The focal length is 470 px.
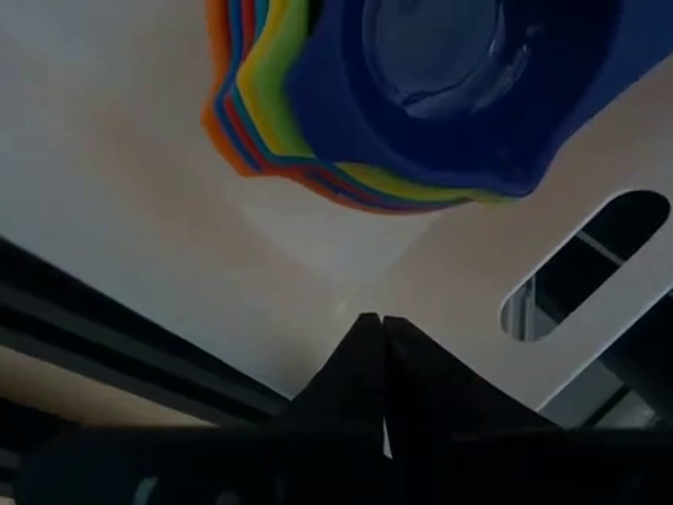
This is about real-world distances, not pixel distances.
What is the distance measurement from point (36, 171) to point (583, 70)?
0.479ft

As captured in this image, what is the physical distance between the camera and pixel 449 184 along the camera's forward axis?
11.3 centimetres

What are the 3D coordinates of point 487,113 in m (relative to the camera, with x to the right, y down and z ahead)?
(0.038, -0.035, 0.118)

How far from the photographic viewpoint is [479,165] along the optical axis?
0.115 meters

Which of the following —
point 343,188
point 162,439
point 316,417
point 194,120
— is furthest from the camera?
point 194,120

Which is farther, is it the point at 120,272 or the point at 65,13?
the point at 120,272

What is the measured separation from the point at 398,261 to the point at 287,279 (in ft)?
0.154

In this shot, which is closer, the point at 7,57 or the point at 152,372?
the point at 7,57

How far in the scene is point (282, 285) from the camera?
186mm

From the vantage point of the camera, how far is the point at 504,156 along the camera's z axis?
0.116 m

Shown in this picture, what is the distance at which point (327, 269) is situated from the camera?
0.188m

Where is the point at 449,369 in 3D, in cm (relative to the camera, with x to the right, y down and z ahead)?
(1.8, 1.9, 7.6)

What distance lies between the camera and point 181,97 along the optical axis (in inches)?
5.38

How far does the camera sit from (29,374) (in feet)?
0.538

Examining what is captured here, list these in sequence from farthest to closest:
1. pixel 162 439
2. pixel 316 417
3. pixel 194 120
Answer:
pixel 194 120 > pixel 316 417 > pixel 162 439

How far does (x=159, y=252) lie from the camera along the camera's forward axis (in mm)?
159

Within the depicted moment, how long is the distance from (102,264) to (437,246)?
0.416 feet

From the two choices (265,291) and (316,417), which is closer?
(316,417)

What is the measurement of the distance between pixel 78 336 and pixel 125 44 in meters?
0.098

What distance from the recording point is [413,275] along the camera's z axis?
198 mm

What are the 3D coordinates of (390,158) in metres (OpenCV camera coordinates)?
(0.012, -0.021, 0.107)

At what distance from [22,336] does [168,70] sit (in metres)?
0.099

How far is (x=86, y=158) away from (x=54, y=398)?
3.81 inches
